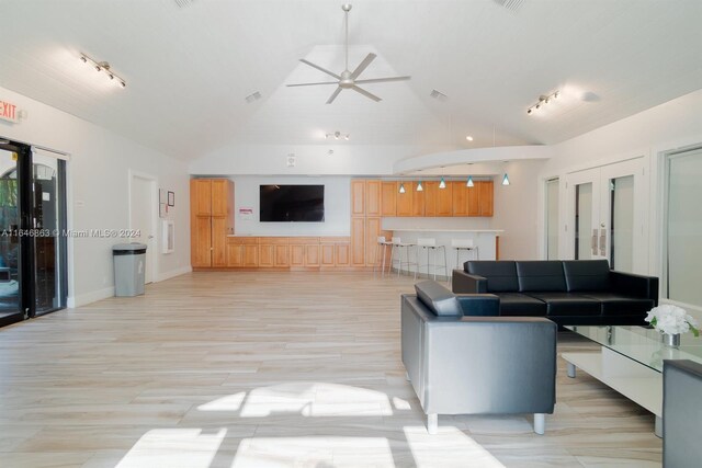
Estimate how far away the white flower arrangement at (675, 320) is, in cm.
242.8
